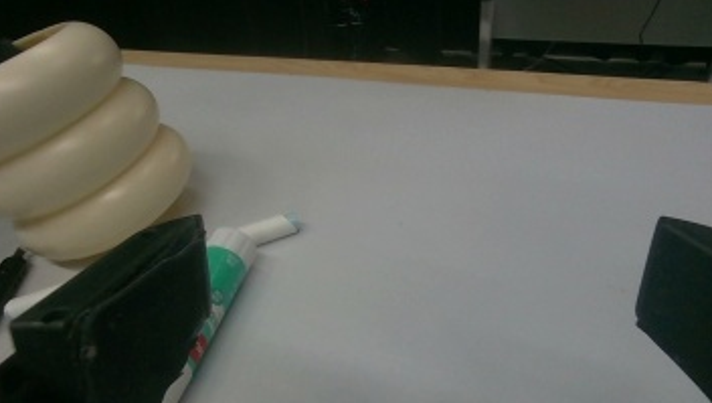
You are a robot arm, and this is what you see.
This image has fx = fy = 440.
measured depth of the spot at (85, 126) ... 21 cm
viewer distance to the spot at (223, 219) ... 27 cm
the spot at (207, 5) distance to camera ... 145 cm
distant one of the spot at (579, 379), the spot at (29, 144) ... the spot at (29, 144)
